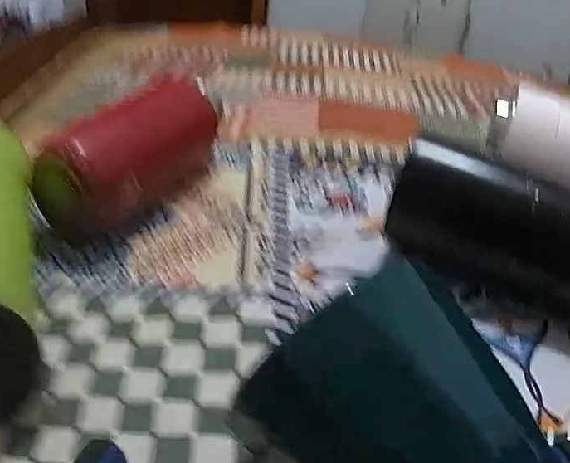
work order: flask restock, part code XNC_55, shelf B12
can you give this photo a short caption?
blurry view of containers on patchwork fabric
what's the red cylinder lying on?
a patterned patchwork cloth
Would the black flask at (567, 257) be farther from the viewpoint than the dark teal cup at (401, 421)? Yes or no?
Yes.
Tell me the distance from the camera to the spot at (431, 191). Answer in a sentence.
From where the picture was taken, the spot at (431, 191) is about 222 millimeters away.
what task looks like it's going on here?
maybe picking up or sorting containers
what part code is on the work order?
XNC_55
